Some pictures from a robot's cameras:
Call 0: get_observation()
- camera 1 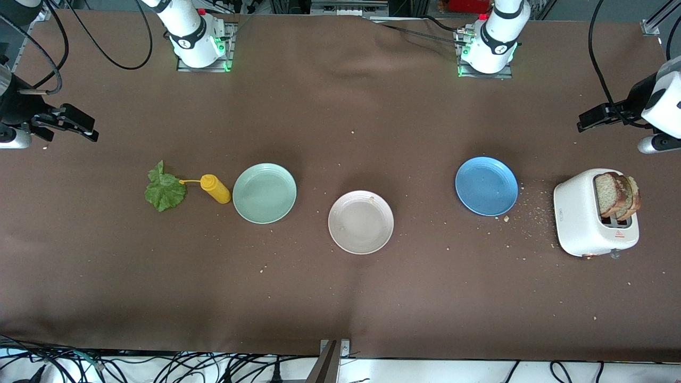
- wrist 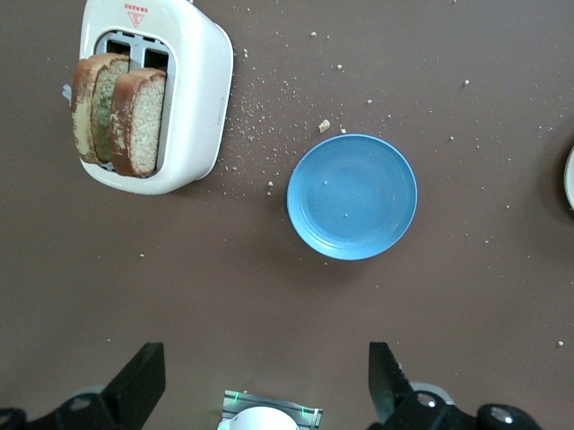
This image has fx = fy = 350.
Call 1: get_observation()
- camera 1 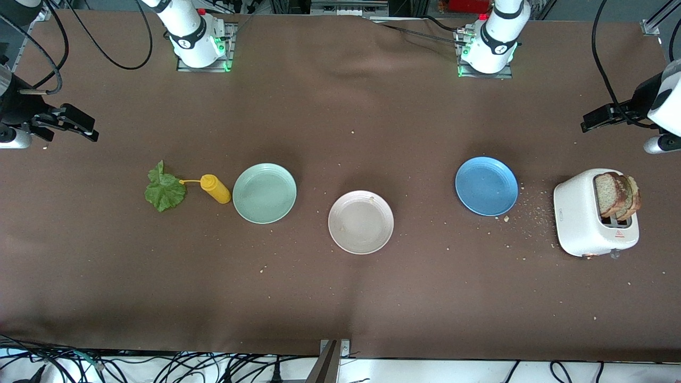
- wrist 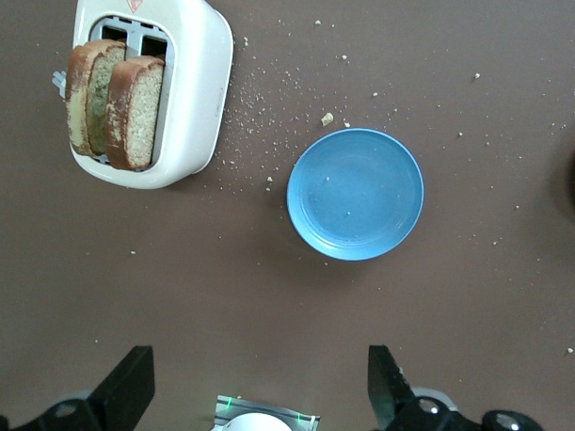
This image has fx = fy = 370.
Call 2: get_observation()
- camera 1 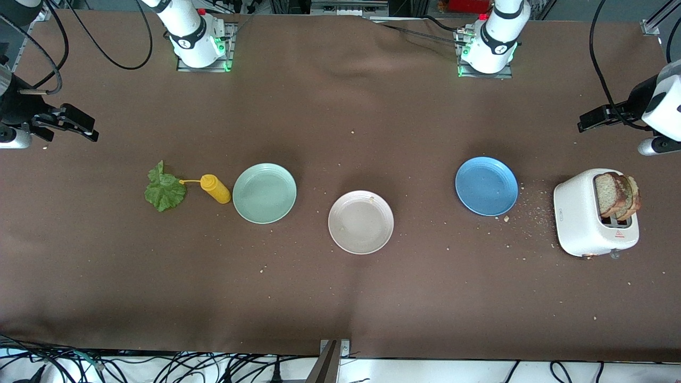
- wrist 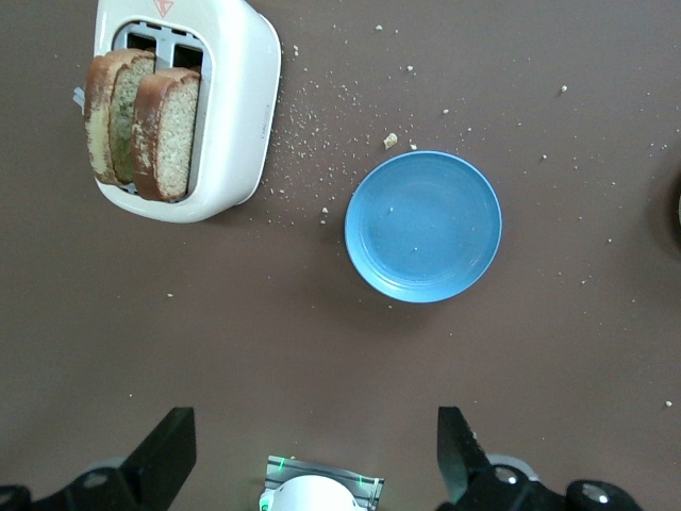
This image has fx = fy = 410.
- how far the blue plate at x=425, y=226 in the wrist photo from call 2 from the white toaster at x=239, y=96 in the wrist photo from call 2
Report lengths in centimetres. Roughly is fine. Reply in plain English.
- The estimated distance from the white toaster at x=239, y=96 in the wrist photo from call 2 to the blue plate at x=425, y=226 in the wrist photo from call 2 is 28 centimeters.
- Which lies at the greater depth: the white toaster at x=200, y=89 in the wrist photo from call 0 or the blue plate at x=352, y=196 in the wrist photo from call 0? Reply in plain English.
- Of the white toaster at x=200, y=89 in the wrist photo from call 0 and the blue plate at x=352, y=196 in the wrist photo from call 0, the one farther from the camera is the blue plate.
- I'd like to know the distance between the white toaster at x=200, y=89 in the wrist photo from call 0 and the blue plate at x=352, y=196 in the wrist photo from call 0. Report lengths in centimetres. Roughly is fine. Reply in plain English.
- The distance of the white toaster at x=200, y=89 in the wrist photo from call 0 from the blue plate at x=352, y=196 in the wrist photo from call 0 is about 28 centimeters.
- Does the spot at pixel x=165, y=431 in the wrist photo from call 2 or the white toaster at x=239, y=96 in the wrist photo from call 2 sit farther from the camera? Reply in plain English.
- Between the spot at pixel x=165, y=431 in the wrist photo from call 2 and the white toaster at x=239, y=96 in the wrist photo from call 2, the one lying at greater depth is the white toaster at x=239, y=96 in the wrist photo from call 2.
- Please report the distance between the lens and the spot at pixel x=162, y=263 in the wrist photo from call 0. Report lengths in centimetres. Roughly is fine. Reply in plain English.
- In camera coordinates, the spot at pixel x=162, y=263 in the wrist photo from call 0 has a depth of 60 centimeters.
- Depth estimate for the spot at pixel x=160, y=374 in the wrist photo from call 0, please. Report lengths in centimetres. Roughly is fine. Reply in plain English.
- The depth at the spot at pixel x=160, y=374 in the wrist photo from call 0 is 15 centimeters.
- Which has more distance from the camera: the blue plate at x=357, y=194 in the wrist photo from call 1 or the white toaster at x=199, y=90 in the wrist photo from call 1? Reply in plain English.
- Comparing how far the white toaster at x=199, y=90 in the wrist photo from call 1 and the blue plate at x=357, y=194 in the wrist photo from call 1 are from the camera, the farther is the blue plate.
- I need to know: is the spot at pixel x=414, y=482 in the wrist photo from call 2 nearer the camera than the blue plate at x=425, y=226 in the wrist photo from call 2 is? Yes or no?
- no
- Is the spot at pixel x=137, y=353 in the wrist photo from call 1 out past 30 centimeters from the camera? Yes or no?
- no
